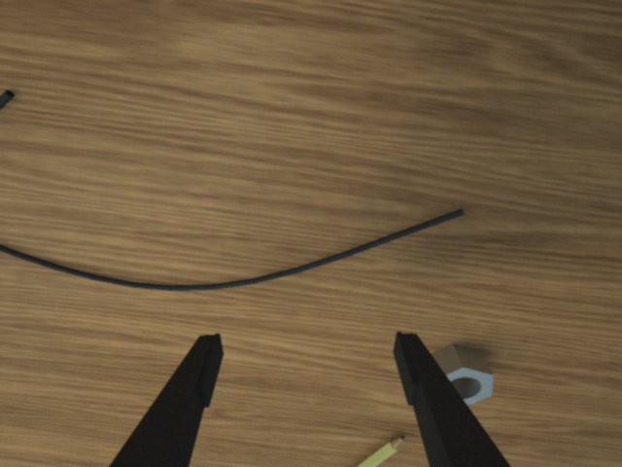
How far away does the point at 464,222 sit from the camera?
151 millimetres

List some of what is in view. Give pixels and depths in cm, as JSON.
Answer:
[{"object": "nut", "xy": [466, 366], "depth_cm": 17.8}]

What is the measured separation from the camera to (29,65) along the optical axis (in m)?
0.12

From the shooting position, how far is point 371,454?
251 mm

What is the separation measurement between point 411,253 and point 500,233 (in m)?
0.04

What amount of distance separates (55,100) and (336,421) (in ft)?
0.82

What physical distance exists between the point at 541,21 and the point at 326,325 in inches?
6.41

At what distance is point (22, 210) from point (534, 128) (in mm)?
232

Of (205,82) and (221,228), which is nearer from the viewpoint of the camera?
(205,82)

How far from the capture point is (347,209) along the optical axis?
0.494 ft

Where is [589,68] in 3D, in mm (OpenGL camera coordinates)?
(101, 60, -118)

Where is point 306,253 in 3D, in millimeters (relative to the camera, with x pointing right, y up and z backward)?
(-2, -10, -164)

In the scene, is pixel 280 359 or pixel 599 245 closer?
pixel 599 245

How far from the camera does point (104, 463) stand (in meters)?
0.28

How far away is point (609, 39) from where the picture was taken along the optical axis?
4.47 inches

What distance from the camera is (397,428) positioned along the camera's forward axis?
0.24m

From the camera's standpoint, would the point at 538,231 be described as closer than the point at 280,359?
Yes

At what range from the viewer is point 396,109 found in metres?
0.13
